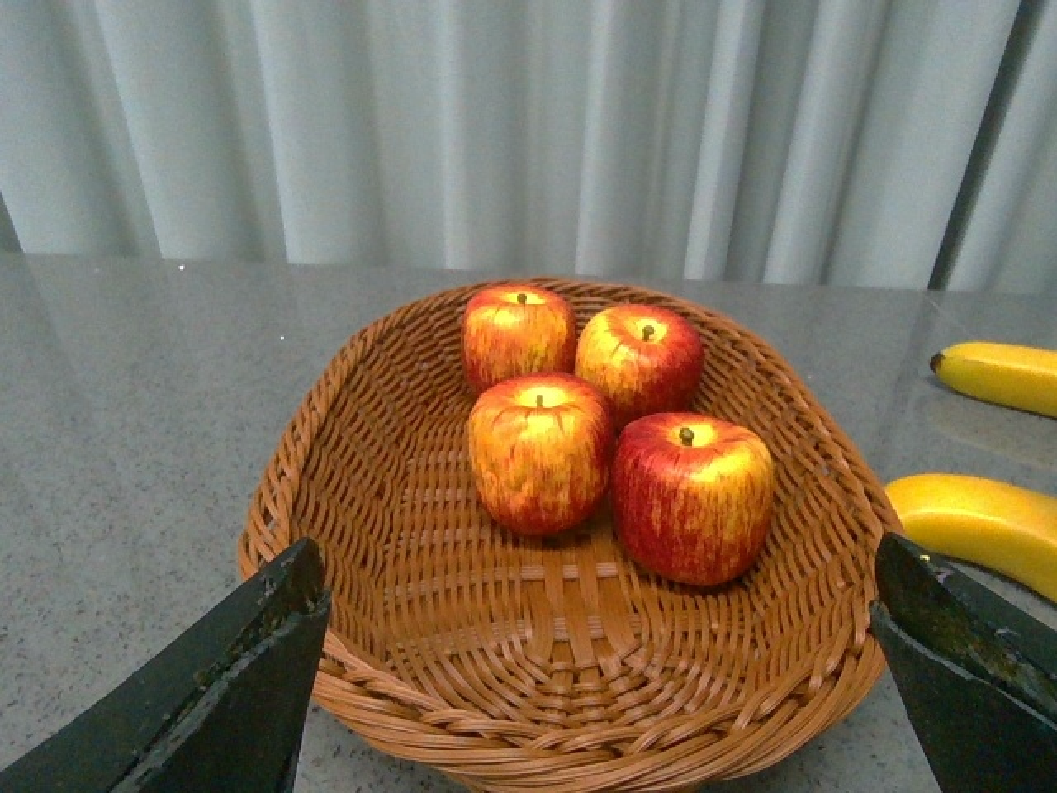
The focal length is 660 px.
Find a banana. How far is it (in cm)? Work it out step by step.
Position in the image: (1011, 375)
Endpoints: (991, 401), (1000, 344)
Span in the image = √((1000 - 991)² + (401 - 344)²) = 58 px
Physical span ≈ 3.9 cm
Distance from the camera = focal length · physical span / span in the image = 660 · 3.9 / 58 = 44.4 cm
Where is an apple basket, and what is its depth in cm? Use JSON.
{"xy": [501, 660], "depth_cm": 24.2}
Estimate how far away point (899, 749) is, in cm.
22.4
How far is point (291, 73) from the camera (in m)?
0.582
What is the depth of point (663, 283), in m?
0.657
